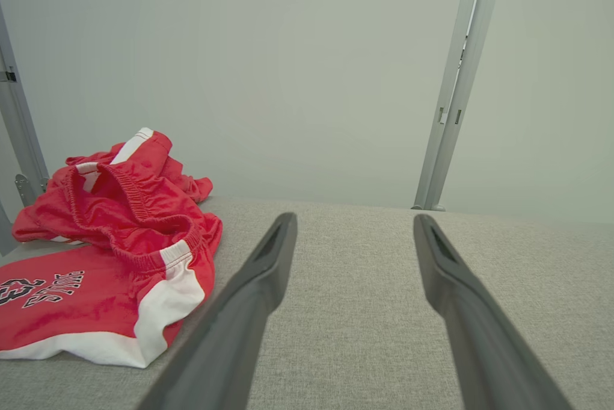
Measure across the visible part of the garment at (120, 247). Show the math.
Real size ≈ 24.7 cm
Edge pixels: (27, 359), (183, 174)
Apparent size = √((183 − 27)² + (359 − 174)²) = 242 px
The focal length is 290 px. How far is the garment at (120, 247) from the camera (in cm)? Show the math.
Depth = focal length × real size ÷ apparent size = 290 × 24.7 ÷ 242 = 29.6 cm
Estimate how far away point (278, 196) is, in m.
0.78
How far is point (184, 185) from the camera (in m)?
0.40
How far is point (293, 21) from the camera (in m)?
0.61
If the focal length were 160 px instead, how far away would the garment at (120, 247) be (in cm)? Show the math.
Depth = focal length × real size ÷ apparent size = 160 × 24.7 ÷ 242 = 16.3 cm
